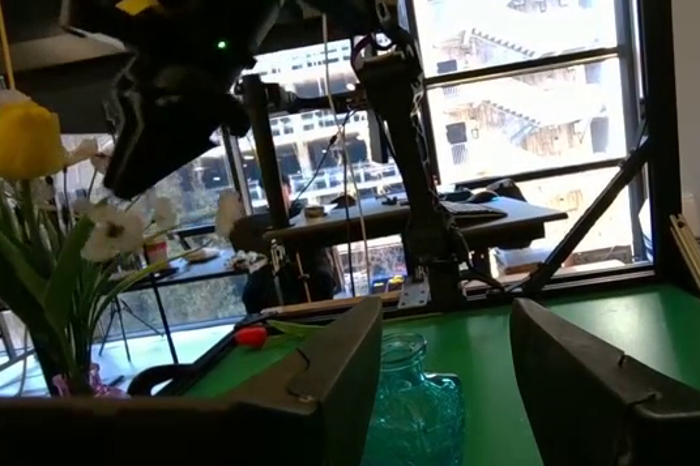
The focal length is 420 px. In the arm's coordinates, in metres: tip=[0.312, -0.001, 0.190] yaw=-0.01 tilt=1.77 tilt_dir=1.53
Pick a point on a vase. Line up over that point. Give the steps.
Vase: pixel (410, 400)
Going straight down, the gripper lands: below the picture
Offset right in the picture ≈ -0.030 m
Offset up in the picture ≈ 0.155 m
Picture right, in the arm's axes = (cos(yaw), sin(yaw)) = (cos(-0.01), sin(-0.01)) = (1.000, -0.010)
Picture up, in the arm's axes = (-sin(yaw), cos(yaw)) = (0.010, 1.000)
Move = offset right × picture right + offset up × picture up = -0.030 × (1.000, -0.010) + 0.155 × (0.010, 1.000) = (-0.028, 0.155) m
Goal = tip + move = (0.312, -0.001) + (-0.028, 0.155) = (0.284, 0.154) m
Length of the move = √((-0.028)² + 0.155²) = 0.158 m
Lined up to begin with (within 0.02 m)? 0.158 ≥ 0.02, so no
